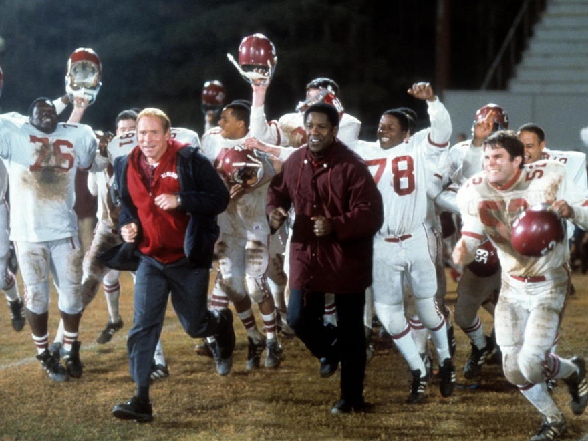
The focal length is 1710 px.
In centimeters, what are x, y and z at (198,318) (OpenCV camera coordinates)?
(-63, 65, 1126)

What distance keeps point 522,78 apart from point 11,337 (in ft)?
73.5

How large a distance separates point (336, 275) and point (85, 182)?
9772mm

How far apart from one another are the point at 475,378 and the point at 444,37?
969 inches

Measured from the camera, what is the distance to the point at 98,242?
14.4 m

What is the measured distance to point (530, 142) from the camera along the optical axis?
39.5ft

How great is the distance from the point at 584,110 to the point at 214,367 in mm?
19321

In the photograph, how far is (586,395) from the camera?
10.7m

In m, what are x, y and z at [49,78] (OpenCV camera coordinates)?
(-6.08, -3.53, 42.46)

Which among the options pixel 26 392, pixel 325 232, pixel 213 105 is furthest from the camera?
pixel 213 105

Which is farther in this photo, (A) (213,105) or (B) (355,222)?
(A) (213,105)

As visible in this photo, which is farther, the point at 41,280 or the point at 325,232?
the point at 41,280

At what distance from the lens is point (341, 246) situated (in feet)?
35.9

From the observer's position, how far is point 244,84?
142ft

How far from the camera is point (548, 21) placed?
3926 cm

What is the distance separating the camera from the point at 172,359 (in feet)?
48.6

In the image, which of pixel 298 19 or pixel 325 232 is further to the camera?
pixel 298 19

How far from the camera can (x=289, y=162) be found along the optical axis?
11352 millimetres

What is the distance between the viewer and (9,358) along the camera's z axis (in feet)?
48.9

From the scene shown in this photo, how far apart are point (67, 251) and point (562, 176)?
15.8ft

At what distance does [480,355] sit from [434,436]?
306 cm

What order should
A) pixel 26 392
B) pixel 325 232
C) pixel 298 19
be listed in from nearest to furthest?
1. pixel 325 232
2. pixel 26 392
3. pixel 298 19

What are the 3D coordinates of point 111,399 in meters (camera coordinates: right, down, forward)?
(-1.29, 1.27, 12.10)
